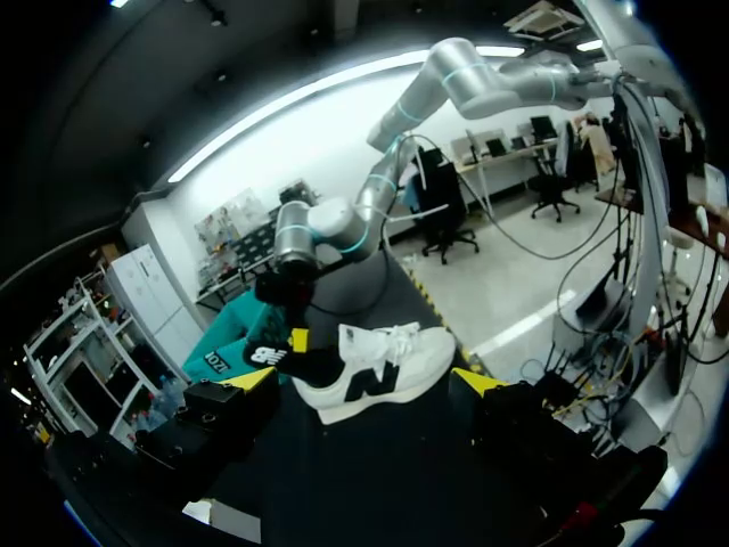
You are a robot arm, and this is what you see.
Is it more than 20 centimetres from the camera to the shoe @ [370, 370]? Return a boolean.
=> true
Is it more than 240 centimetres from the camera to the point at [198, 307]? Return a boolean.
=> true
Is it more than 600 centimetres from the camera to the point at [541, 116]? Return a boolean.
=> false
Is it more than 400 centimetres from the camera to the point at [253, 99]? Return a boolean.
=> false
Is it more than 80 centimetres from the camera to the point at [467, 336]? Return a boolean.
=> true
Is it more than 700 centimetres from the camera to the point at [492, 213]? Return a boolean.
=> false
So is the point at [529, 144] further from the camera than 600 centimetres, would you say? Return a boolean.
=> false
